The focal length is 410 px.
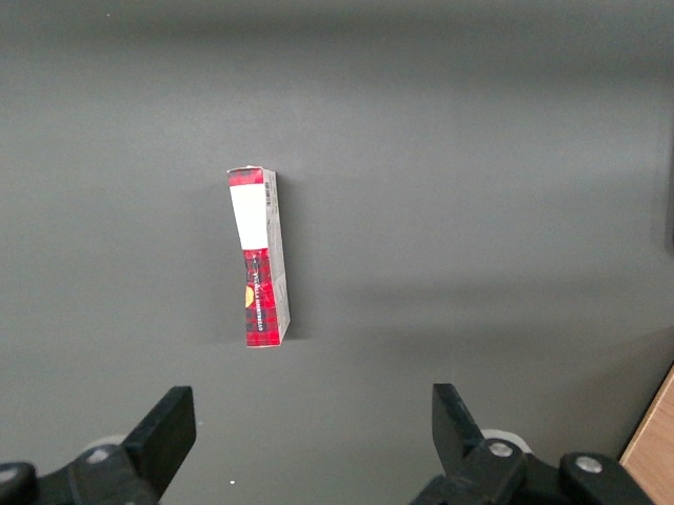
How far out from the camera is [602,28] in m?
0.490

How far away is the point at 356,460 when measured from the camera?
1.948ft

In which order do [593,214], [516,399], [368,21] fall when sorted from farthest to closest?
[516,399] → [593,214] → [368,21]

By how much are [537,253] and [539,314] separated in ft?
0.277

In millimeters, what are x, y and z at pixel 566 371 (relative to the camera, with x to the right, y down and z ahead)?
(315, 159, 567)

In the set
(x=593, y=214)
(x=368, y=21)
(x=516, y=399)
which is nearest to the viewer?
(x=368, y=21)

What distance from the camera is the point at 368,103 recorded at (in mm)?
505

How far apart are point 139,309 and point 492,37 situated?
1.868 ft

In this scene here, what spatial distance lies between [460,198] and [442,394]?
0.432 meters

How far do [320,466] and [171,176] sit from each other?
1.500ft

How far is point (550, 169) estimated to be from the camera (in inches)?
20.40

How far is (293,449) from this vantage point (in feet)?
1.934

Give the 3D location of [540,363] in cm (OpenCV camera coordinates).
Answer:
(27.9, 14.7, 56.4)

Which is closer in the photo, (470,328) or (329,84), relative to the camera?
(329,84)

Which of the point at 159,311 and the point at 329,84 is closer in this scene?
the point at 329,84

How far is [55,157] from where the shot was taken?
514 mm

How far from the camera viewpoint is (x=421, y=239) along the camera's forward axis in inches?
21.04

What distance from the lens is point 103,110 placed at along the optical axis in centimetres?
50.5

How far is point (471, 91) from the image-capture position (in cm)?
50.1

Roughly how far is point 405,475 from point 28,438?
548 millimetres

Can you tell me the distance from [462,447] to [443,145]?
46.3 cm

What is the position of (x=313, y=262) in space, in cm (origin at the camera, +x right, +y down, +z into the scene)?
(-3.5, 0.6, 54.1)

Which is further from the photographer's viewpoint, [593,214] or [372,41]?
[593,214]
